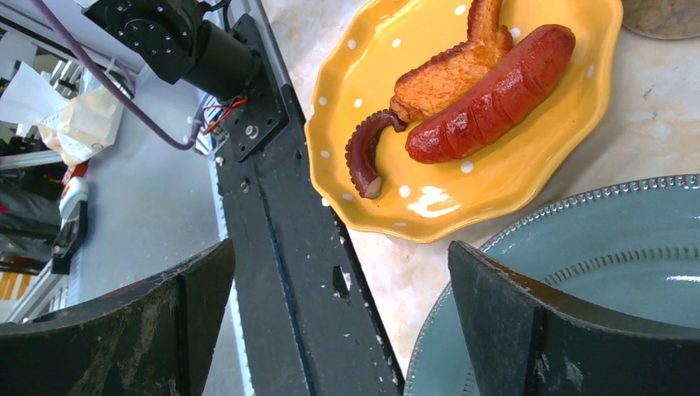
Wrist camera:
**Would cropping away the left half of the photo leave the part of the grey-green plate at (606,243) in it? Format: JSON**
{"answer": "yes"}

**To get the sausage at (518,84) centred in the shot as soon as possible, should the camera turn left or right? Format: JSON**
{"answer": "right"}

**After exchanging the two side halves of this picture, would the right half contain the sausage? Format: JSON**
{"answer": "no"}

